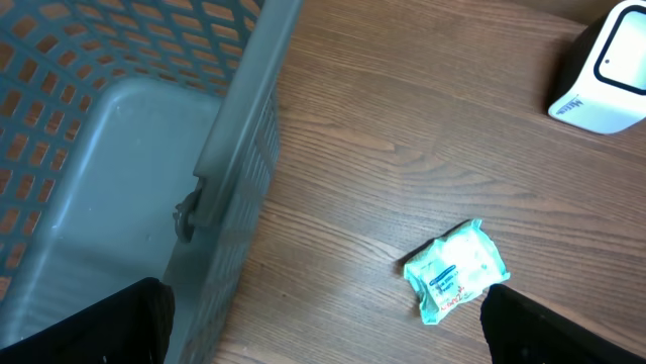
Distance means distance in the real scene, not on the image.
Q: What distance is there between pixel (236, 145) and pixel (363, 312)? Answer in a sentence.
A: It comes to 0.296 metres.
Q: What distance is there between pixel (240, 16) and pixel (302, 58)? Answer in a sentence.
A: It comes to 0.200 metres.
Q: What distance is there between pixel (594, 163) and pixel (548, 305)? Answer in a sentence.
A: It comes to 0.189 metres.
